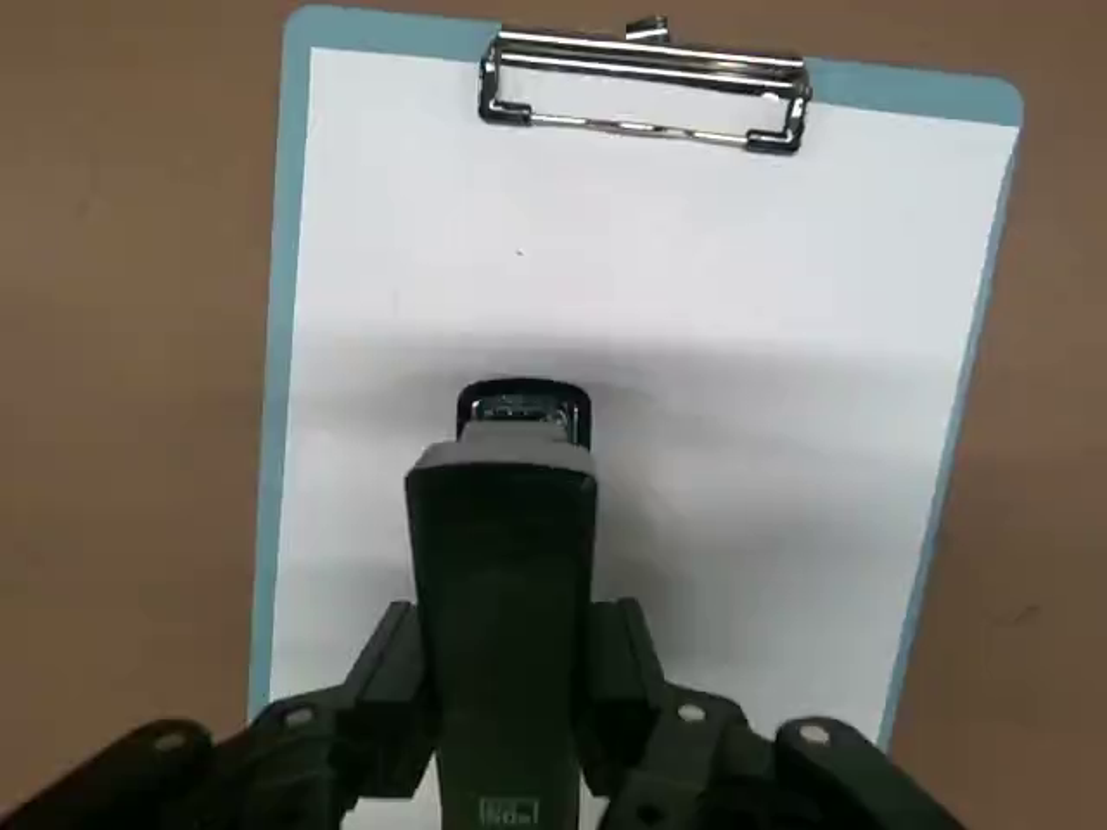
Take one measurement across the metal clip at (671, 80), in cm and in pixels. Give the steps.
True span ≈ 9.5 cm
Edge pixels: (483, 60), (810, 95)
Span in the image = sqrt((810 - 483)^2 + (95 - 60)^2) = 329 px
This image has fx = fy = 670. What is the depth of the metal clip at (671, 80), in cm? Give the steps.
Depth = focal length * true span / span in the image = 670 * 9.5 / 329 = 19.3 cm
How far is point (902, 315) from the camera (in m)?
0.204
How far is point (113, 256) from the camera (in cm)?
21.6
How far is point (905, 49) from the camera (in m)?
0.194
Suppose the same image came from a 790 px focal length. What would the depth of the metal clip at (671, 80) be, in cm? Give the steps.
Depth = focal length * true span / span in the image = 790 * 9.5 / 329 = 22.8 cm
